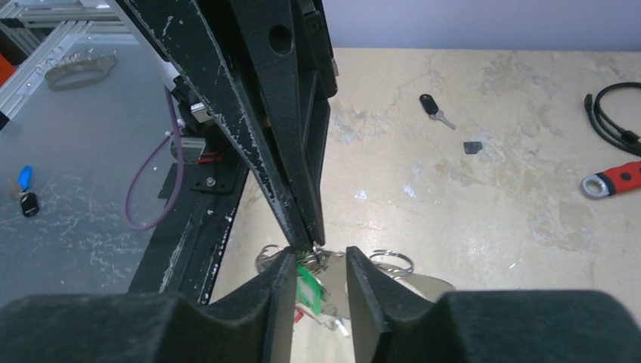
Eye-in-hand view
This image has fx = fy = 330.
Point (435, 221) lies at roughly 44.9 cm from the camera.
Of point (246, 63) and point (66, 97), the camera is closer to point (246, 63).
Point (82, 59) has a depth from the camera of 70.7 cm.
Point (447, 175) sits 48.5 cm from the camera.
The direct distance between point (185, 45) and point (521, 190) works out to 48.0 cm.
